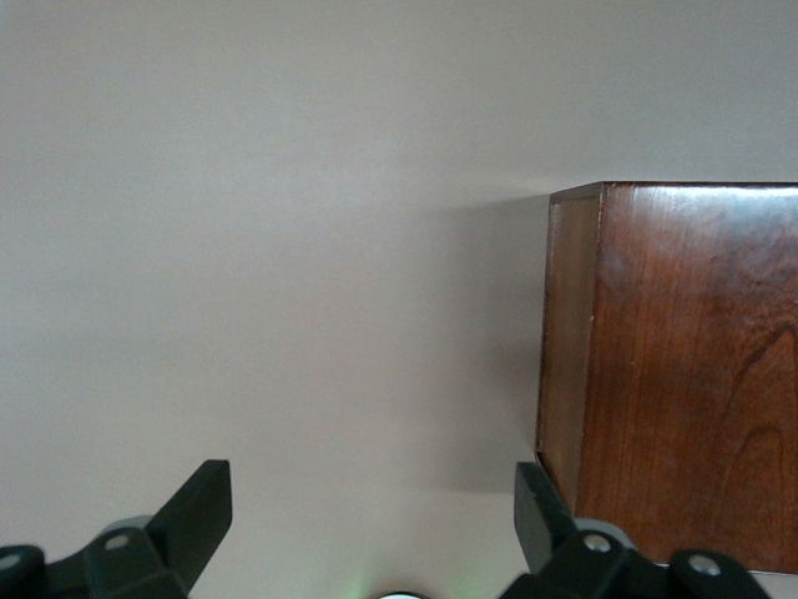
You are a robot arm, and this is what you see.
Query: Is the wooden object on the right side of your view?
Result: Yes, it is on the right side.
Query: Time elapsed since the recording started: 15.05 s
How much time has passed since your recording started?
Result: 15.05 seconds have passed since the recording started.
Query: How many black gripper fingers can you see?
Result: Two
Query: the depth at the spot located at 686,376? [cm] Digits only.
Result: 41.0
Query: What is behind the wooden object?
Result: A plain, pale wall
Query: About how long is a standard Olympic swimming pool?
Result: 50 metres
